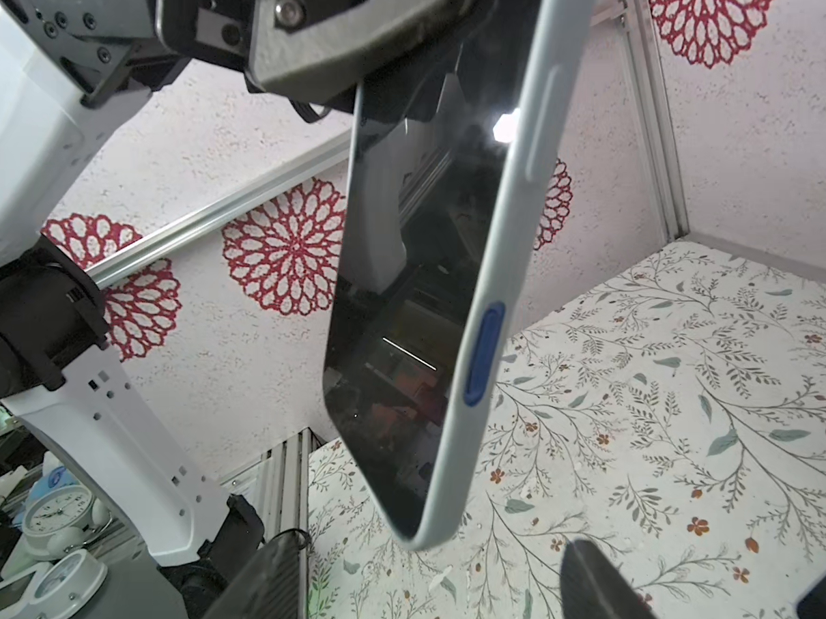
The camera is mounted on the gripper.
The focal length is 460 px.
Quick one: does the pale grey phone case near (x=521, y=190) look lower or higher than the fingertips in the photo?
higher
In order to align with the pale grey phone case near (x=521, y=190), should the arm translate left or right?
right
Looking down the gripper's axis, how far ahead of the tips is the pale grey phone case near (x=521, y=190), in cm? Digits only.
2.0
